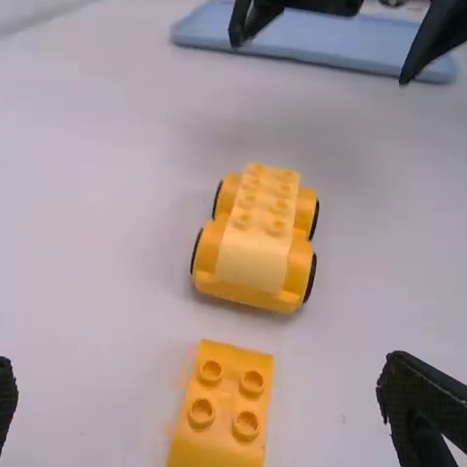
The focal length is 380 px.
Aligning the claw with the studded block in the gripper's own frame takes 9 mm to the right and 44 mm down.
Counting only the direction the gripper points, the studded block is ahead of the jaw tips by 26 mm.
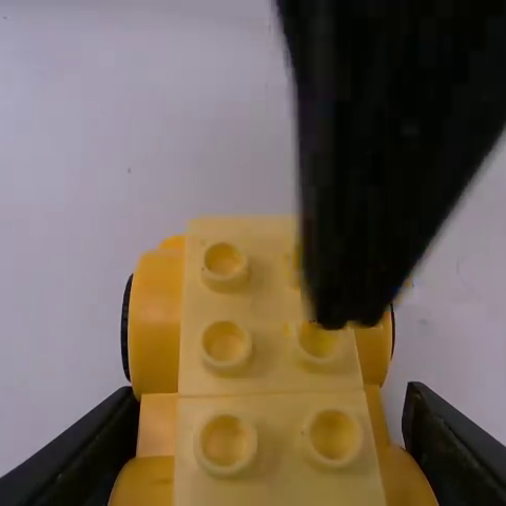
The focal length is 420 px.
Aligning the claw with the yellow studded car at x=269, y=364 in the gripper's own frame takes 0 mm to the left and 28 mm up.
